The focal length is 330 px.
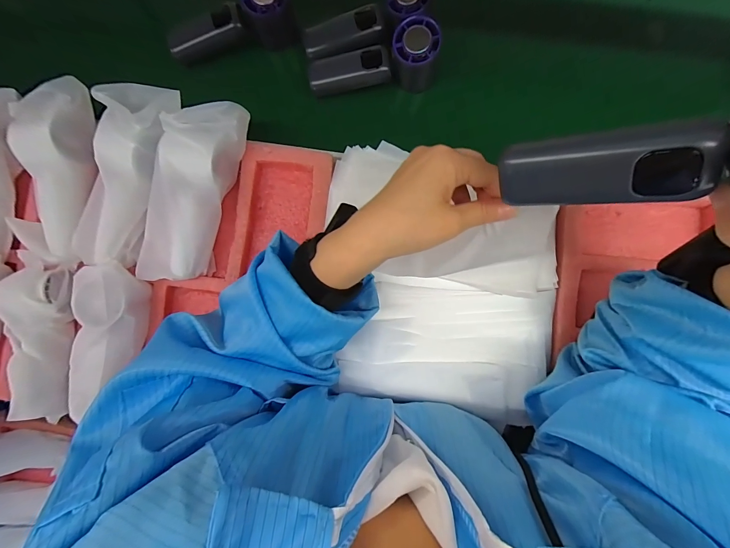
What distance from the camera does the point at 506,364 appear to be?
0.345 meters

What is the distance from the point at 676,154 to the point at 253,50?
0.439 metres

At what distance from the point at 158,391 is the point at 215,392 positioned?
0.050m

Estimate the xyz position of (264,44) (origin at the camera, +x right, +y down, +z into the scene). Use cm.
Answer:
(-12.3, -28.0, 39.9)

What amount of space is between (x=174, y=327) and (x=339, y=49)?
0.356 meters

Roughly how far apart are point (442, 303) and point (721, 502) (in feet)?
0.744

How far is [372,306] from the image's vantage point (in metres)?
0.313

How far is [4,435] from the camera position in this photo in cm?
56.6

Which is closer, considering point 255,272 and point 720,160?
point 720,160

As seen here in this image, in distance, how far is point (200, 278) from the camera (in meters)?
0.370

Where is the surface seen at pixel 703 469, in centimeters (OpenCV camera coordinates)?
(20.7, 12.0, 20.1)

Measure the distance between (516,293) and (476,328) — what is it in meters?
0.055

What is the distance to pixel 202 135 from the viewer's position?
12.77 inches

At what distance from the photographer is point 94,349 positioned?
33.9cm

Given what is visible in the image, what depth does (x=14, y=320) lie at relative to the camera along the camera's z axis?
1.065 ft

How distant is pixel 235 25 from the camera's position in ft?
1.222

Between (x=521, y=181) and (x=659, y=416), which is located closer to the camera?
(x=521, y=181)

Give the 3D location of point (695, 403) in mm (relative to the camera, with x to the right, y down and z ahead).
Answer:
(244, 95, 241)

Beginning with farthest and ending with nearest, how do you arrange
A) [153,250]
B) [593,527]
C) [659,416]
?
[153,250], [659,416], [593,527]

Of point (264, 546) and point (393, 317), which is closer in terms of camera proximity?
point (264, 546)

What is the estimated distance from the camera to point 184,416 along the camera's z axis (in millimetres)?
219

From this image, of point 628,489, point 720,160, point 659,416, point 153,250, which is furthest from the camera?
point 153,250

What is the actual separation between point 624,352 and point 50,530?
400mm
